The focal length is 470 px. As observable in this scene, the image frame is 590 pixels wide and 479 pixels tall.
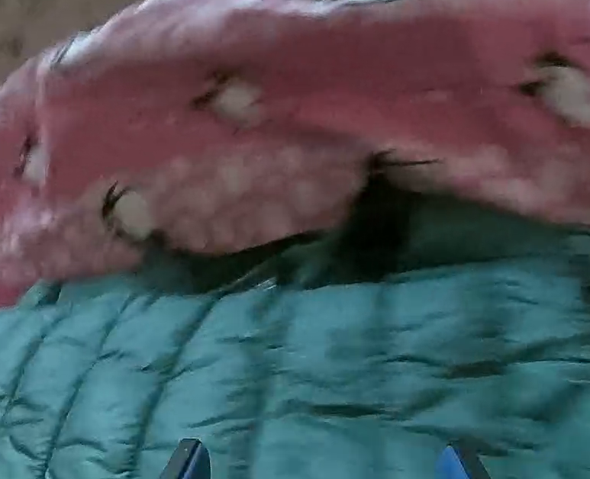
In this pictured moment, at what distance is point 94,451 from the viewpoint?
0.17 m

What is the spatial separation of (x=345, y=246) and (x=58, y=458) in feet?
0.59

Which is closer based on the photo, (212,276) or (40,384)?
(40,384)

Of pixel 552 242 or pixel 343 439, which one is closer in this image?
pixel 343 439

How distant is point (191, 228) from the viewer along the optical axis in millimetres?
308

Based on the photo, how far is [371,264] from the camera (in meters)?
0.25

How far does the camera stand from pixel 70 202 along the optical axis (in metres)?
0.33

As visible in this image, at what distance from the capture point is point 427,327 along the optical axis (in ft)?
0.63

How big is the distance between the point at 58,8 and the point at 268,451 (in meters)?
0.36

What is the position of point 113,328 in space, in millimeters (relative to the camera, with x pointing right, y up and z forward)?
(-96, -44, 231)

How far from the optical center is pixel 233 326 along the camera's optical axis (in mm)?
213

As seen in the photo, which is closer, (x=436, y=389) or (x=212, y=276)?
(x=436, y=389)

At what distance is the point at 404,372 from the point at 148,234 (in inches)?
8.17

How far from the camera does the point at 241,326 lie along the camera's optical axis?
21.3 centimetres

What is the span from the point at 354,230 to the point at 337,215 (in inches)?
0.90

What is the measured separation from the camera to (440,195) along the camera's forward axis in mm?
248

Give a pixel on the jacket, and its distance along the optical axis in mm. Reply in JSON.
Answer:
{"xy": [313, 384], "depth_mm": 182}

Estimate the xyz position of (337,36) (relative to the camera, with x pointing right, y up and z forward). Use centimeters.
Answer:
(2.1, 10.7, 23.1)
